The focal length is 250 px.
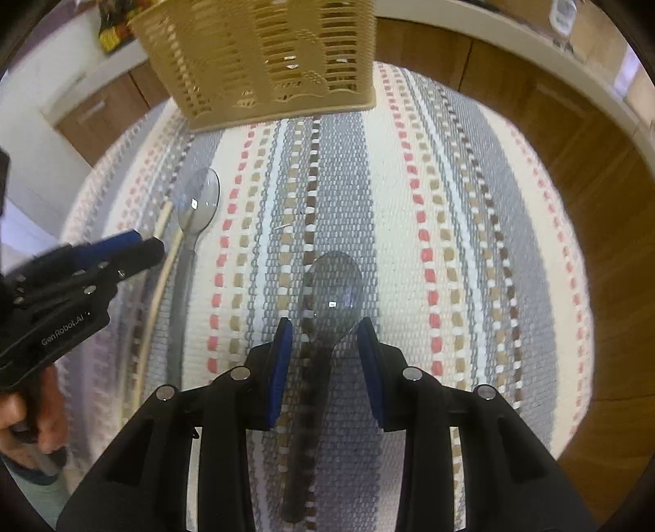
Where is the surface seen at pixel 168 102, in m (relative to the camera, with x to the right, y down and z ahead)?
(-0.216, -0.224, 0.241)

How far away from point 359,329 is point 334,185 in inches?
3.73

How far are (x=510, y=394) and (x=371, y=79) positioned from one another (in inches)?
9.61

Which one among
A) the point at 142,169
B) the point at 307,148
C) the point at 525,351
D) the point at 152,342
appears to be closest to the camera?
the point at 525,351

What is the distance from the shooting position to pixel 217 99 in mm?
166

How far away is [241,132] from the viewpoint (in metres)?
0.19

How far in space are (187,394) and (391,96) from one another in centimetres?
26.1

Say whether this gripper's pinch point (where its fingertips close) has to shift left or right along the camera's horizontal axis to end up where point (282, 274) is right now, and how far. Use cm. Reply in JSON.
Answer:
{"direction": "left", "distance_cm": 2.6}

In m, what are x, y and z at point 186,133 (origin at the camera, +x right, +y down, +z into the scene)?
(-0.144, -0.136, 0.204)

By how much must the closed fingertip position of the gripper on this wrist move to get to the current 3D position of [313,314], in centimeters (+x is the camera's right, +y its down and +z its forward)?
(-0.8, -1.1, 0.3)

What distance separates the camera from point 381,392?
0.236 feet

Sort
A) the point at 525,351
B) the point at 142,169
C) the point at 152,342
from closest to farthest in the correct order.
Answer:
the point at 525,351 < the point at 152,342 < the point at 142,169

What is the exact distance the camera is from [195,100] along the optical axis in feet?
0.54

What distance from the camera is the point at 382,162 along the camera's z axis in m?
0.16

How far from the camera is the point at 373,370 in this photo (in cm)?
8.5

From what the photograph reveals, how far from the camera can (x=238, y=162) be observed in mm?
177

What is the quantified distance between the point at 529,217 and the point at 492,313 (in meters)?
0.09

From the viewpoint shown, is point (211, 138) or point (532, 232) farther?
point (211, 138)

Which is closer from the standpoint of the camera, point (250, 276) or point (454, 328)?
point (454, 328)

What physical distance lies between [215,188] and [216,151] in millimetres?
45

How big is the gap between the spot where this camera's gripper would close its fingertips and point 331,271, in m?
0.04

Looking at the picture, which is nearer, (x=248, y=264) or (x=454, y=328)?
(x=454, y=328)

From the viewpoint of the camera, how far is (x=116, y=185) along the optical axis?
19.5 cm

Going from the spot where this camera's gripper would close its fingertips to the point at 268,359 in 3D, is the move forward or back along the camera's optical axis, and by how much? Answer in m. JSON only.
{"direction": "back", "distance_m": 0.040}

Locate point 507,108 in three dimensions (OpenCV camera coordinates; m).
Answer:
(0.316, -0.277, 0.290)

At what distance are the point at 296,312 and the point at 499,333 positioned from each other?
0.388ft

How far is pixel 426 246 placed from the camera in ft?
0.46
